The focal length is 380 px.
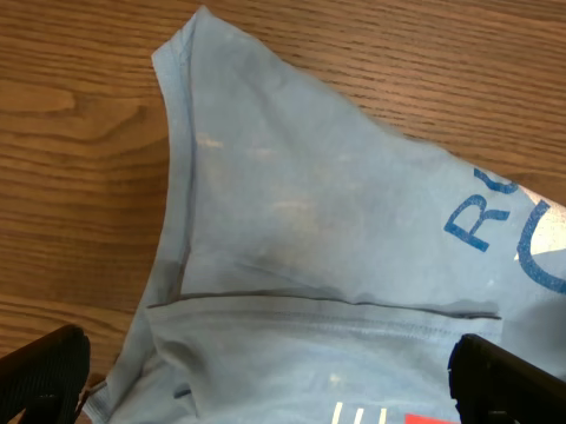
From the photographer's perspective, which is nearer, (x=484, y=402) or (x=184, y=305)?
(x=484, y=402)

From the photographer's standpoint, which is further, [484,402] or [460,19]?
[460,19]

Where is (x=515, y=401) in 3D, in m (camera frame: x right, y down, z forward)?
(0.044, 0.036, 0.072)

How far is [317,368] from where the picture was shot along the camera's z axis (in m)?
0.230

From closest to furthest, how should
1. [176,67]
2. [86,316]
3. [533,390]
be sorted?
1. [533,390]
2. [176,67]
3. [86,316]

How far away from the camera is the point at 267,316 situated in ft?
0.752

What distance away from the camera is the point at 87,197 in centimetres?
21.5

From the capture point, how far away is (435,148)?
8.50 inches

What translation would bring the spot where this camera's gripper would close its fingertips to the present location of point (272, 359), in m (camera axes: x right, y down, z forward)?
(-0.003, 0.057, 0.139)

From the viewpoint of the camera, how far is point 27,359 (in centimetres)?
7.2

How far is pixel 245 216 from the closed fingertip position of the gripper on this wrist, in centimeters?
13.0

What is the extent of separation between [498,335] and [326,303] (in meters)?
0.104

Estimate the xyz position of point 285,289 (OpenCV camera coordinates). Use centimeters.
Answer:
(0.2, 4.6, 22.7)

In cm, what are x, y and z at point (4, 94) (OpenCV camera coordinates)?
(-15.3, -6.4, 20.4)

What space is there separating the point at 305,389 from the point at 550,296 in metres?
0.154

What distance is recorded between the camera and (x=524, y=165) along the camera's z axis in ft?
0.732

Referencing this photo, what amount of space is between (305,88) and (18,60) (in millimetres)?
156

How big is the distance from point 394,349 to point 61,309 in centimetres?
19.7

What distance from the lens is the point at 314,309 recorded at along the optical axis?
227mm

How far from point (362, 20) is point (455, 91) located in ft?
0.213

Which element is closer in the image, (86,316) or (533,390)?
(533,390)

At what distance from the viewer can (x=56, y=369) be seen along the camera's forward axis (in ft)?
0.263

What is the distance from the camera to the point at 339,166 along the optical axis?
8.44 inches

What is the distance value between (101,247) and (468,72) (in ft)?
0.755

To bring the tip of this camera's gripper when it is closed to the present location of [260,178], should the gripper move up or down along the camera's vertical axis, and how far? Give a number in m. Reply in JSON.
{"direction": "up", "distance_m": 0.053}

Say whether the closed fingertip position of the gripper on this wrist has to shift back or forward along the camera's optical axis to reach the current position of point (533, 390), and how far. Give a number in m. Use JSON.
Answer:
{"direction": "back", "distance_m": 0.027}

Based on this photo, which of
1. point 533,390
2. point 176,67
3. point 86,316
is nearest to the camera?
point 533,390
